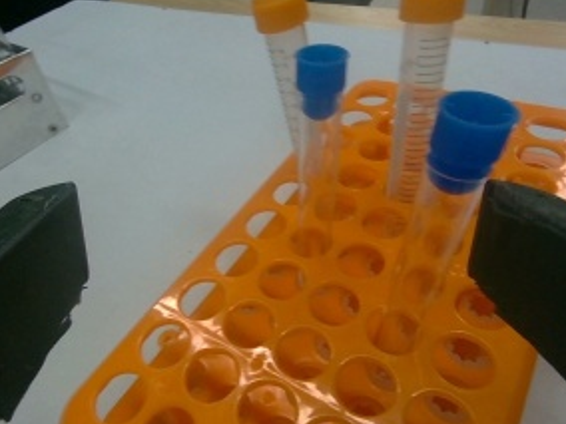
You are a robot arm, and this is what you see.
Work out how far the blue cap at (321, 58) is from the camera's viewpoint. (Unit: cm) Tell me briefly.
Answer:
The distance between the lens and the blue cap at (321, 58) is 13.3 centimetres.
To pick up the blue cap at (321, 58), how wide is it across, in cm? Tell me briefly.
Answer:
The breadth of the blue cap at (321, 58) is about 1.4 centimetres.
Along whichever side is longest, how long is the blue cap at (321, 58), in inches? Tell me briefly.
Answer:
In real life, the blue cap at (321, 58) is about 0.9 inches long.
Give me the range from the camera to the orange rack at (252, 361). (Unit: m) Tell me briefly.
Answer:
The range from the camera to the orange rack at (252, 361) is 0.147 metres.
